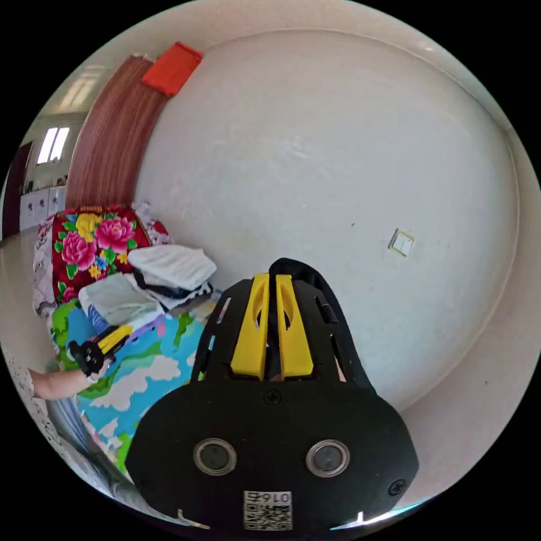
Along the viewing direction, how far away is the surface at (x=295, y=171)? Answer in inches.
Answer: 29.7 in
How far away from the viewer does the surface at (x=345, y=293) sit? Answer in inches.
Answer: 33.8 in
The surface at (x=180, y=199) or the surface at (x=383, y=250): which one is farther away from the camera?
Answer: The surface at (x=180, y=199)
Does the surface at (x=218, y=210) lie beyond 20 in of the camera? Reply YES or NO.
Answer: YES
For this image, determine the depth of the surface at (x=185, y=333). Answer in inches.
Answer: 28.8 in
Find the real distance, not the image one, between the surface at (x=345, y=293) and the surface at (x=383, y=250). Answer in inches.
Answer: 12.8 in
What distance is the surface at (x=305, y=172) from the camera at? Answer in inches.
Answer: 29.2 in
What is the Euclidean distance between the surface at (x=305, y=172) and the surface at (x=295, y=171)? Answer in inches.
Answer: 2.4 in
